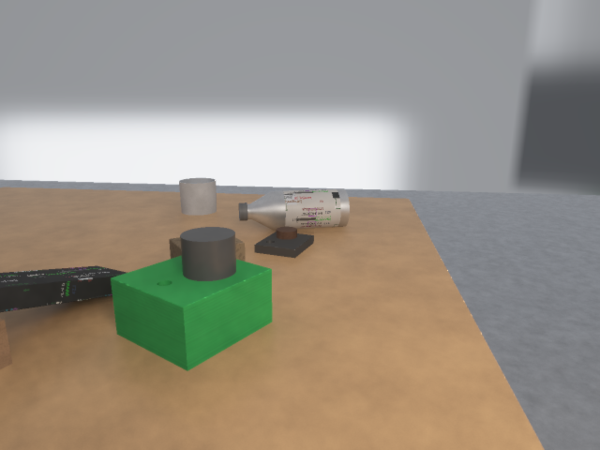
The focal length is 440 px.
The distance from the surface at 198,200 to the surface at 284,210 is 212 millimeters.
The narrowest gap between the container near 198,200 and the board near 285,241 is 215 millimeters.
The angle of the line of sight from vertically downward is 75 deg.
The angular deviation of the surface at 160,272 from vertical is 90 deg.
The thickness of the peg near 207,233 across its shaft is 49 millimeters.
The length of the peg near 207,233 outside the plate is 36 millimeters.
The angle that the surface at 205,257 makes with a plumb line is 0 deg.
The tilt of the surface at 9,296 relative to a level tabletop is 90 deg.
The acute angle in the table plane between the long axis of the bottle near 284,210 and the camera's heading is 79 deg.
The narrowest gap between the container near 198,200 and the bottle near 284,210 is 126 millimeters.
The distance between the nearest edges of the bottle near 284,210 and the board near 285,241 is 27 millimeters.
